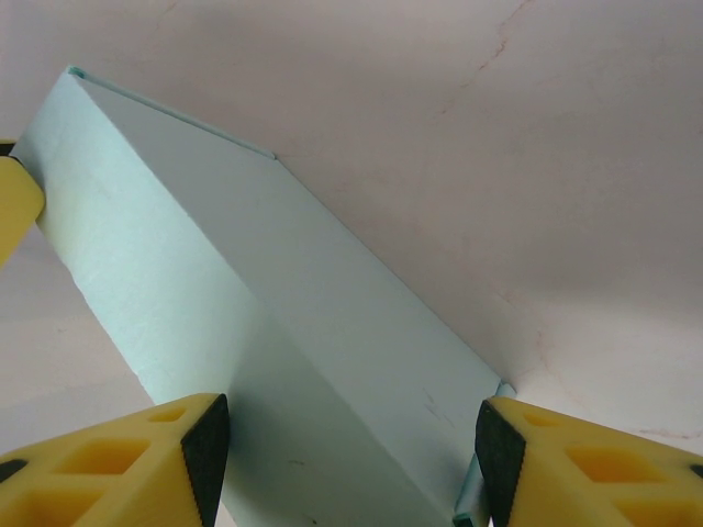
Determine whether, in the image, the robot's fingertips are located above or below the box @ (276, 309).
below
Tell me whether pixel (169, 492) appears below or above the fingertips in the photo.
below
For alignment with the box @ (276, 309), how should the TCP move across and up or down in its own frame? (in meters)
left: 0.018 m; up: 0.020 m
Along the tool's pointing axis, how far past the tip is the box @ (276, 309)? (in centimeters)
~1.2 cm
